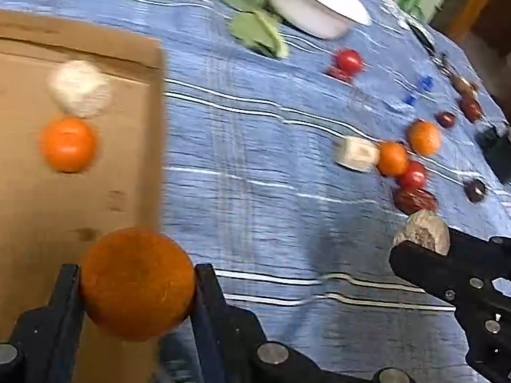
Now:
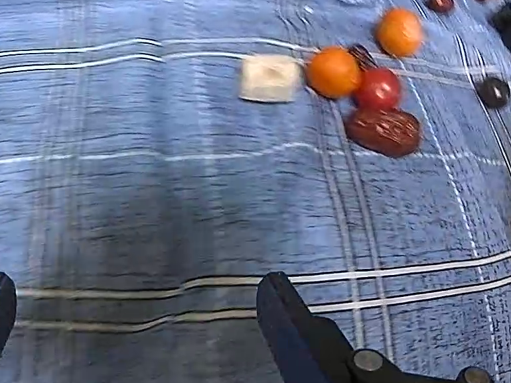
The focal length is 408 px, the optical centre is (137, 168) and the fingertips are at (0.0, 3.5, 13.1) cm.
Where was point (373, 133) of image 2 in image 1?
[411, 203]
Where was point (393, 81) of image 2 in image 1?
[423, 172]
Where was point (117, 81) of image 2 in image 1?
[262, 130]
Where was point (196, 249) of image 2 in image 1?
[321, 256]
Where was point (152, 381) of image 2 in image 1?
[305, 339]
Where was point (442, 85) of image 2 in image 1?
[444, 179]
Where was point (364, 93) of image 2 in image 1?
[406, 176]
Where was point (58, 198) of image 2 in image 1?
[236, 207]
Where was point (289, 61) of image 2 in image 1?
[372, 146]
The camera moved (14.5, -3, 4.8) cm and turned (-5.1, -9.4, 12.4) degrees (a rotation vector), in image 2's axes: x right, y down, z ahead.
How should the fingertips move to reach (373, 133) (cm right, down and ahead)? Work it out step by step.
Same point in image 1: (411, 203)
Lens distortion: too large to triangulate
Estimated depth ≈ 19.6 cm
Right of the camera ≈ 12.9 cm
Down from the camera ≈ -1.9 cm
From the fingertips = (right, down, depth) − fingertips = (12.9, -1.9, 19.6) − (0.0, 3.5, 13.1) = (12.9, -5.4, 6.5) cm
Is that point where the fingertips would close? no
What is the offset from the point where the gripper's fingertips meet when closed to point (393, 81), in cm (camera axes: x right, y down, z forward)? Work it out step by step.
Same point in image 1: (423, 172)
Lens distortion: too large to triangulate
Estimated depth ≈ 20.2 cm
Right of the camera ≈ 15.0 cm
Down from the camera ≈ -5.1 cm
From the fingertips = (right, down, depth) − fingertips = (15.0, -5.1, 20.2) − (0.0, 3.5, 13.1) = (15.0, -8.6, 7.1) cm
Is that point where the fingertips would close? no
